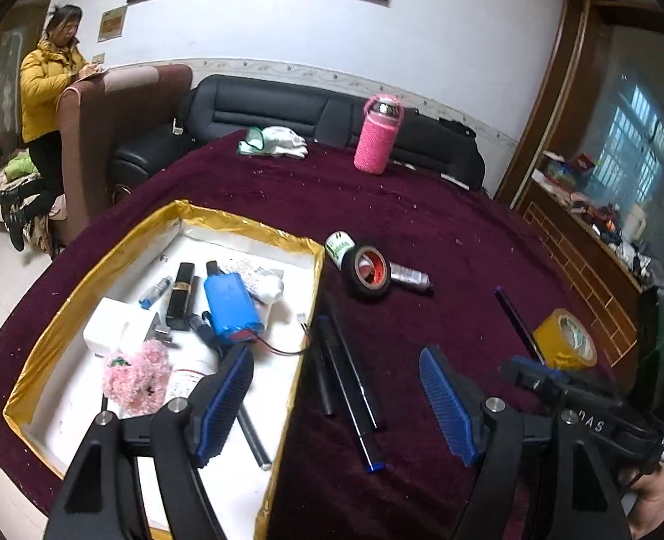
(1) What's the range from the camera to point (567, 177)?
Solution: 98.1 cm
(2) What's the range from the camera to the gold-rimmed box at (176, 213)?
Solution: 28.8 cm
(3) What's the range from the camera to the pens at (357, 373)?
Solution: 22.1 cm
